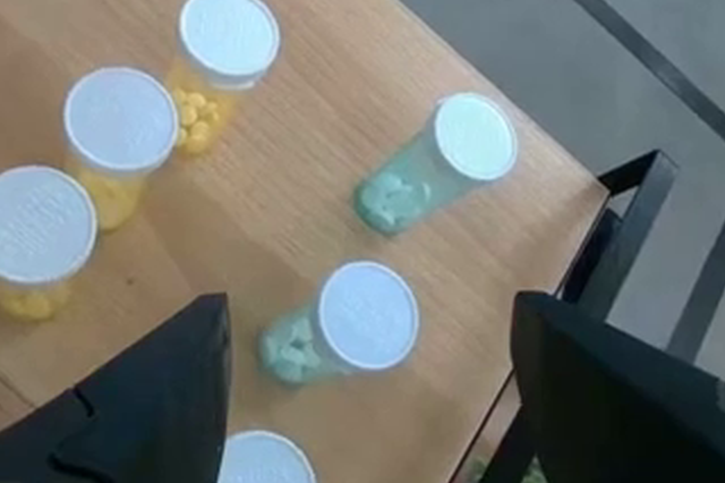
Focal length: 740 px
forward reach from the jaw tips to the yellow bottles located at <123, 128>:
6.9cm
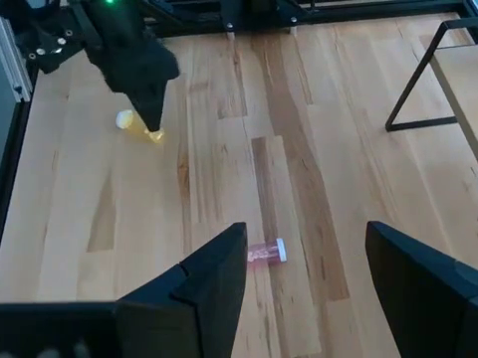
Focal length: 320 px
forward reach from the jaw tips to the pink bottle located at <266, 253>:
23.2cm
